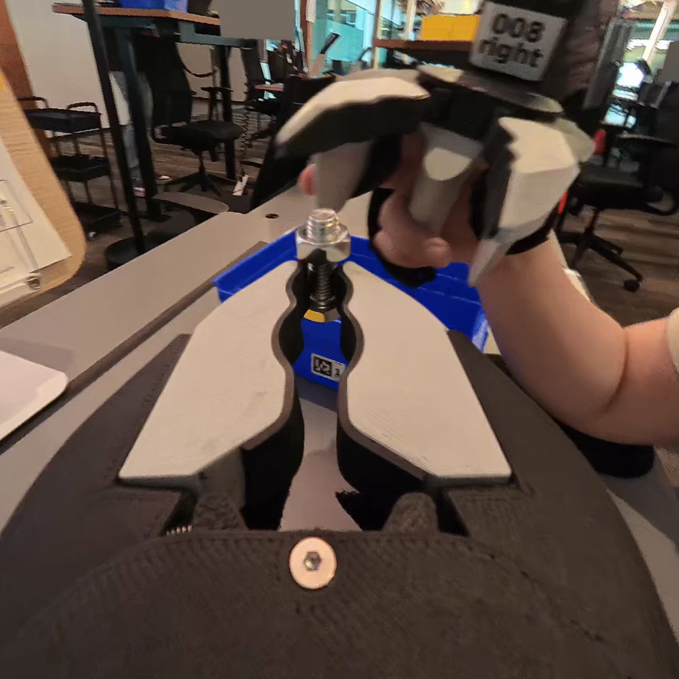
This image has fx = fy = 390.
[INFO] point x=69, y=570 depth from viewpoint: 5.6 centimeters
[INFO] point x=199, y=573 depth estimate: 5.2 centimeters
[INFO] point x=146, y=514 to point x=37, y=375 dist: 47.1 centimeters
